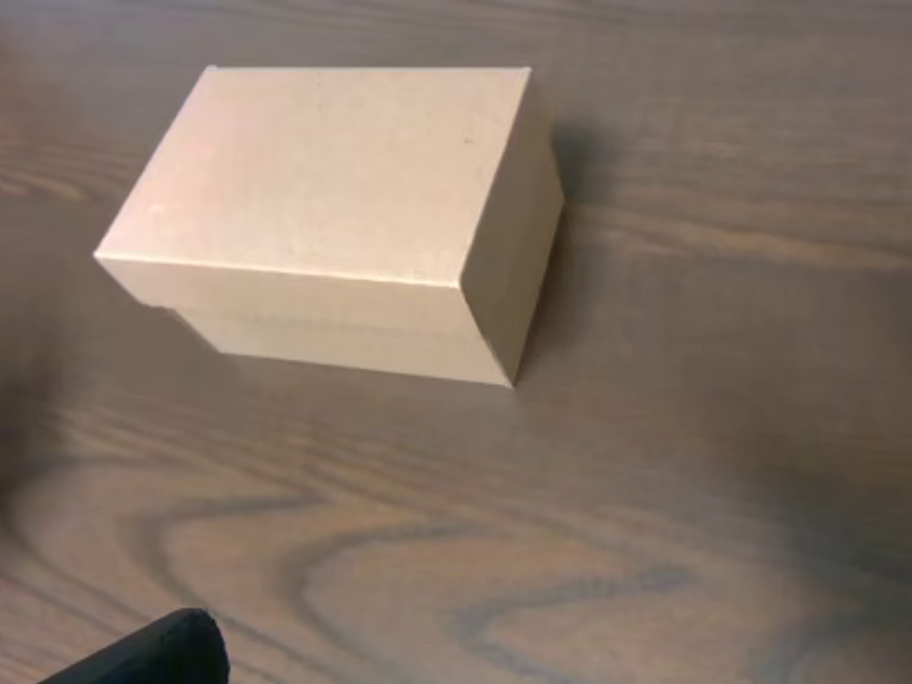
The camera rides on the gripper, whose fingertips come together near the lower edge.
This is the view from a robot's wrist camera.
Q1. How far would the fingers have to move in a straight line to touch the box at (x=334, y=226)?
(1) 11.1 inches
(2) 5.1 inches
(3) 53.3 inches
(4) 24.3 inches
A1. 1

